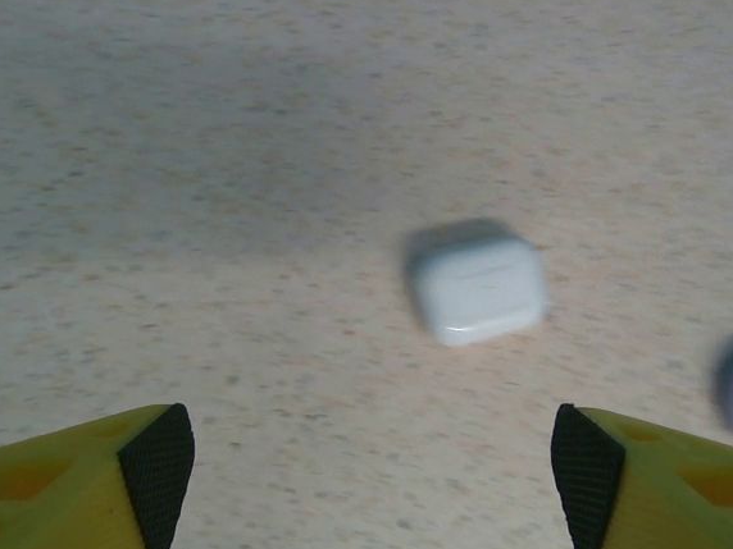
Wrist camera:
Q: Is the 100 millimeters opening of the gripper wide enough for the charging case at (477, 282)? Answer yes or no.
A: Yes
Q: If we moved the charging case at (477, 282) instead of the camera, which way sideways would it need to go to be horizontally centred in the photo?
A: left
